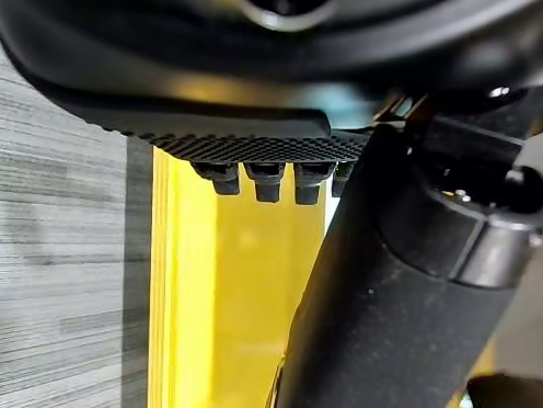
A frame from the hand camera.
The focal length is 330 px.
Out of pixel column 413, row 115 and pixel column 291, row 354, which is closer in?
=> pixel column 413, row 115
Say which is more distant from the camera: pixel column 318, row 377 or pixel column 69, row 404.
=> pixel column 69, row 404
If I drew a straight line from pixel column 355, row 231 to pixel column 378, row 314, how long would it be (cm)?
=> 2
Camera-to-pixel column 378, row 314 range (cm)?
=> 7
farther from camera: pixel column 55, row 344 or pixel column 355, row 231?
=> pixel column 55, row 344
